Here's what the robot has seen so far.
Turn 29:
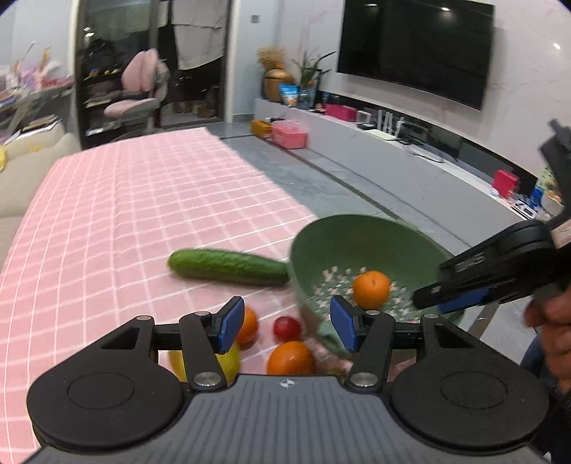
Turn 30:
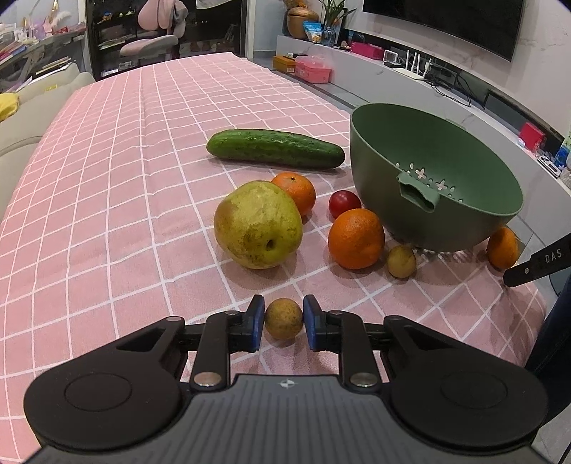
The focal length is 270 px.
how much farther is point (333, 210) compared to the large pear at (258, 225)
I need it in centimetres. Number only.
7.9
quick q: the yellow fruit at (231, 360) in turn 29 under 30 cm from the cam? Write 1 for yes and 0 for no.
1
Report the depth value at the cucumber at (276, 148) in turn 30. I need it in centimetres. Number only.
28.2
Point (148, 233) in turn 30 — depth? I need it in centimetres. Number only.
22.1
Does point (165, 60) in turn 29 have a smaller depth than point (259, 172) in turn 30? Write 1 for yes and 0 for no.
0
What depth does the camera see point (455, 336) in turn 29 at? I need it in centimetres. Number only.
7.6
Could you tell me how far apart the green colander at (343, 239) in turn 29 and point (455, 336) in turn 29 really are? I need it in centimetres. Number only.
27.4
